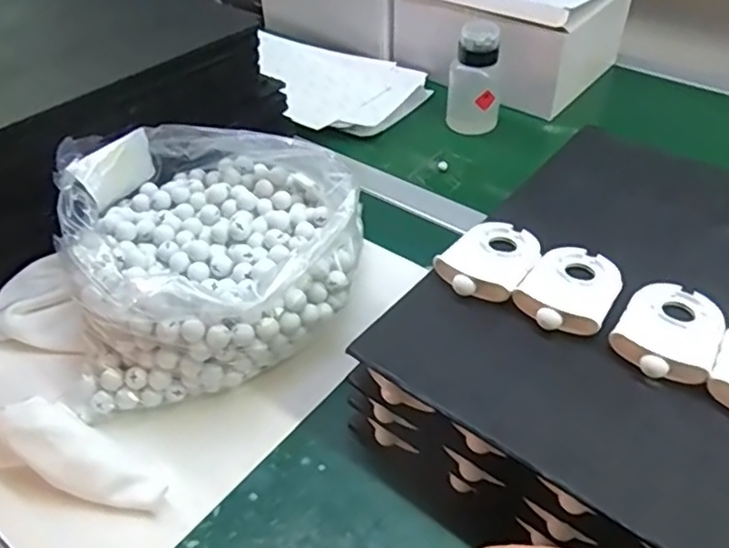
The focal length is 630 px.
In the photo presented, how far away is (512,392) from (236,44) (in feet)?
1.46

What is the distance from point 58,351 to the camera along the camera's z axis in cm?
51.4

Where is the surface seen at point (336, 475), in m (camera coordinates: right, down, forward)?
(-0.020, 0.139, 0.438)

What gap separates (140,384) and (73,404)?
54mm

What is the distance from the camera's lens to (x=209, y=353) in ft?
1.45

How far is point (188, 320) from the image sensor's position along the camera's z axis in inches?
16.88

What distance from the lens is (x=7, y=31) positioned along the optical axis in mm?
669

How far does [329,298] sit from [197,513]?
0.17 m

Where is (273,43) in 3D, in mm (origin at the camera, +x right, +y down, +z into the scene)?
(-129, -327, 899)

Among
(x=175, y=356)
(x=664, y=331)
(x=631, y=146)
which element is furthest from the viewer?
(x=631, y=146)

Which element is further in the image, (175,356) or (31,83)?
(31,83)

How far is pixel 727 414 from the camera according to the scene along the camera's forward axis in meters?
0.37

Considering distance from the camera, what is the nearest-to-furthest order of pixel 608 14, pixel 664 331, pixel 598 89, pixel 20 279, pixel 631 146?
pixel 664 331 → pixel 20 279 → pixel 631 146 → pixel 608 14 → pixel 598 89

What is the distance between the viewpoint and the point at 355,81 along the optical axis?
815 millimetres

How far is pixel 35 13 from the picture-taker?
72.4 centimetres

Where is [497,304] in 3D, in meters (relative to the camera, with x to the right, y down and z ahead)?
(0.090, 0.021, 0.434)

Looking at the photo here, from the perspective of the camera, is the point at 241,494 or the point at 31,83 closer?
the point at 241,494

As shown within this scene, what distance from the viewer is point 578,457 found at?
35.0 cm

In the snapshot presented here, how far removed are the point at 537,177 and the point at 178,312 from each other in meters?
0.32

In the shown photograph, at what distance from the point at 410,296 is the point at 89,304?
0.22 meters

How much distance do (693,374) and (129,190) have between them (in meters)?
0.44

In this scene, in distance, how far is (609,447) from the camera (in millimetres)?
354

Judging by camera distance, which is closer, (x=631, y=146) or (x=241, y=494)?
(x=241, y=494)
